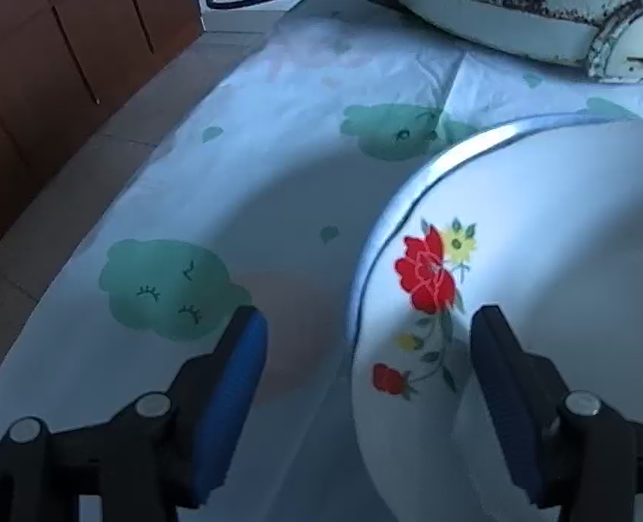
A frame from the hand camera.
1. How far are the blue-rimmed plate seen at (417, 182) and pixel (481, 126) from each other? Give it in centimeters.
8.6
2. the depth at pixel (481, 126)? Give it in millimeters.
204
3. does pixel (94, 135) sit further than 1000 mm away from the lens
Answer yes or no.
yes
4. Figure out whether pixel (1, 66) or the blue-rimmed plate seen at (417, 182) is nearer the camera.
blue-rimmed plate seen at (417, 182)
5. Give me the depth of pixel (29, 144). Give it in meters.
1.455
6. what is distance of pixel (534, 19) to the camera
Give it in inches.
7.9
